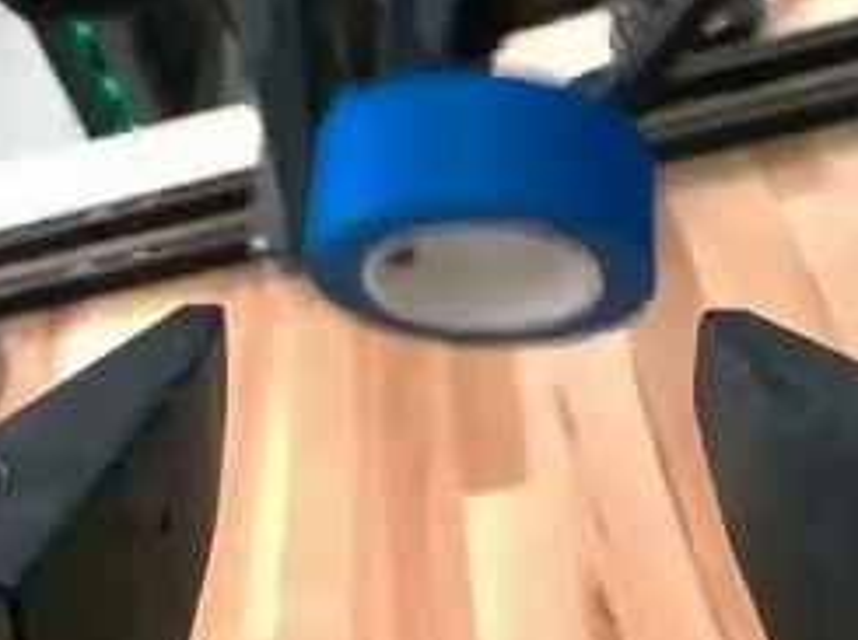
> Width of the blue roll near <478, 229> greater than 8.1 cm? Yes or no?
no
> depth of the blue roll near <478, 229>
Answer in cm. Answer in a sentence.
I'd estimate 17.5 cm.
